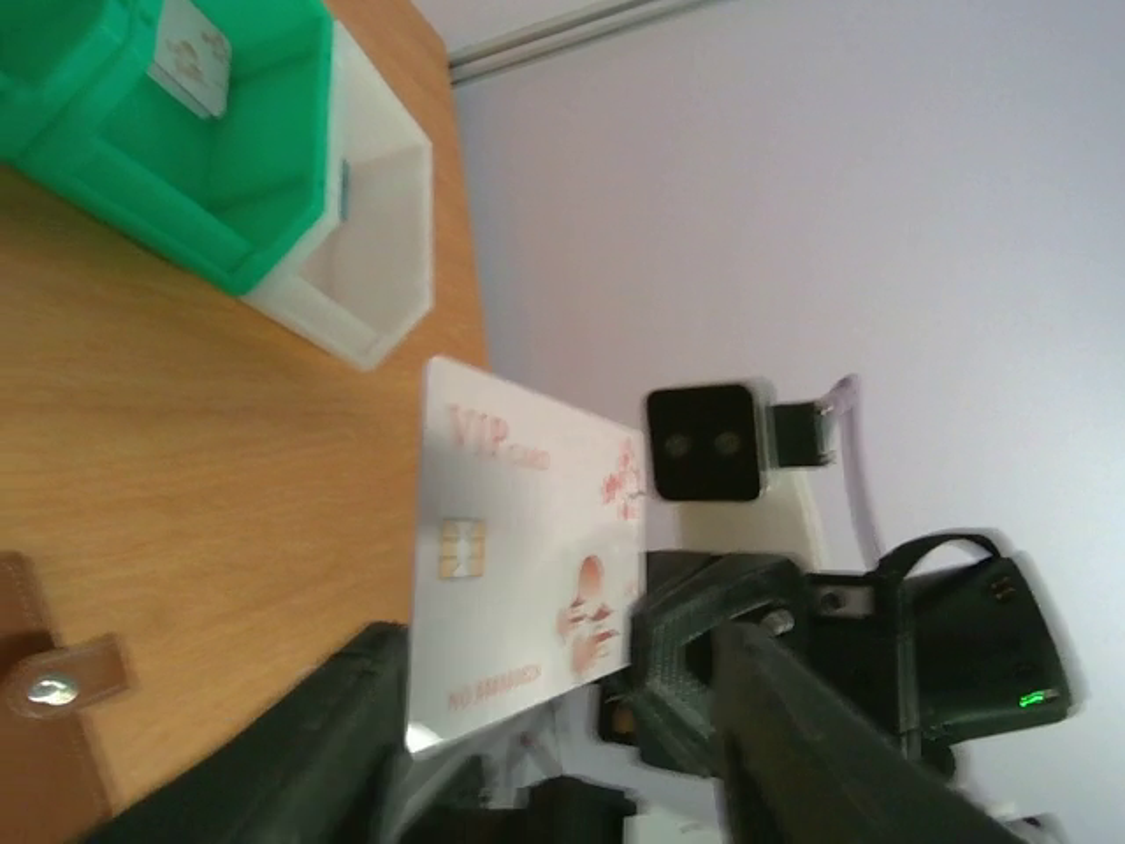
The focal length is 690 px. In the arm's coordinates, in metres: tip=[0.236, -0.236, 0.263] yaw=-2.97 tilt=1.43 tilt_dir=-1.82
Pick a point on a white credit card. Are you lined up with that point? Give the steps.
White credit card: at (529, 567)
Spot straight below the gripper: (461, 670)
Gap right in the picture ≈ 0.010 m
Gap up in the picture ≈ 0.021 m
Picture right, in the arm's axes = (cos(yaw), sin(yaw)) = (cos(-2.97), sin(-2.97)) = (-0.985, -0.171)
Picture up, in the arm's axes = (-sin(yaw), cos(yaw)) = (0.171, -0.985)
Move = gap right * picture right + gap up * picture up = 0.010 * (-0.985, -0.171) + 0.021 * (0.171, -0.985) = (-0.006, -0.022) m
Goal = tip + move = (0.236, -0.236) + (-0.006, -0.022) = (0.230, -0.258) m
Length of the move = sqrt((-0.006)^2 + (-0.022)^2) = 0.023 m
Lined up (within 0.02 m)? 0.023 >= 0.02, so no
